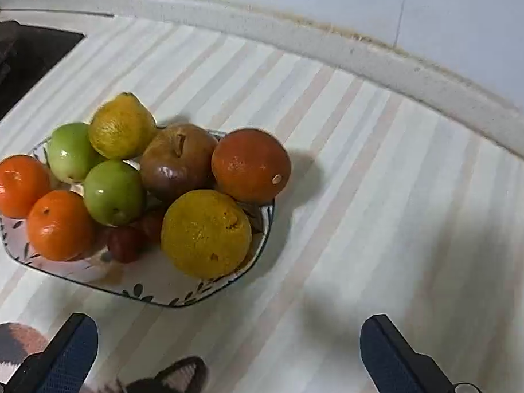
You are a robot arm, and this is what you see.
Question: I need the width of the brownish fruit near (250, 163). Measure in centimetres. Roughly is fine.
Answer: 5 cm

Question: distance camera the brownish fruit near (250, 163)
Measure in centimetres. Roughly is fine.
Answer: 23 cm

